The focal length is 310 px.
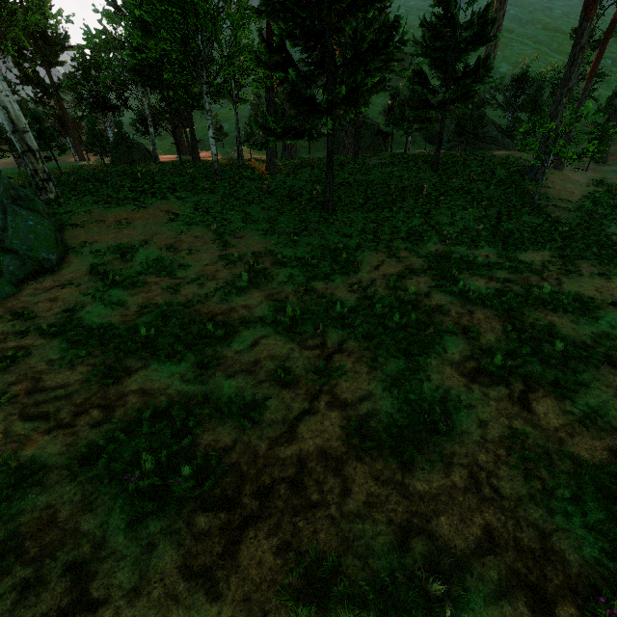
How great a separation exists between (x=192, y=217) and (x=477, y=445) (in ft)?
51.2

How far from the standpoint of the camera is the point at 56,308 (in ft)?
33.4

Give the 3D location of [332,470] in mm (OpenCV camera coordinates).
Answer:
(402, 2767, 5254)

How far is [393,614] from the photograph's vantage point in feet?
12.0

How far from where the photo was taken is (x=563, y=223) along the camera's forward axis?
56.0 feet

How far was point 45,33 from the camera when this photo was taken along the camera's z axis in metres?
33.2

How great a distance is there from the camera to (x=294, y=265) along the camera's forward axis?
1302 cm

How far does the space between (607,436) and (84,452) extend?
31.1 feet

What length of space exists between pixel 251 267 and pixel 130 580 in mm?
9881

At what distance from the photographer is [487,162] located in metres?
25.3

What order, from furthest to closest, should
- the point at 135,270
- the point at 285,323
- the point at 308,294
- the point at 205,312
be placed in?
the point at 135,270 > the point at 308,294 > the point at 205,312 > the point at 285,323

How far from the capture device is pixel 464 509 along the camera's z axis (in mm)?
4664

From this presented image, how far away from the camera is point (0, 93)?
44.8ft

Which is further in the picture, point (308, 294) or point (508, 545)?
point (308, 294)

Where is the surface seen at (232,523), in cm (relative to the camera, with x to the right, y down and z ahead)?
(-112, 320, 459)

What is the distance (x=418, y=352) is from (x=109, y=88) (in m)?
39.0

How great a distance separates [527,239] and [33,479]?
19520mm

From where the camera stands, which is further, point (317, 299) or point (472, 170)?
point (472, 170)

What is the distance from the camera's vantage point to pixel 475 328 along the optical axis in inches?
334

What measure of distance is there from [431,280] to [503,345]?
406 cm

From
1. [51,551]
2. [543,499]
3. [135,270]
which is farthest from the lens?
[135,270]

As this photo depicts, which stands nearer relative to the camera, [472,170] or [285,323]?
[285,323]

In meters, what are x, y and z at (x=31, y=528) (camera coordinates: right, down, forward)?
(-3.94, 3.14, 4.39)
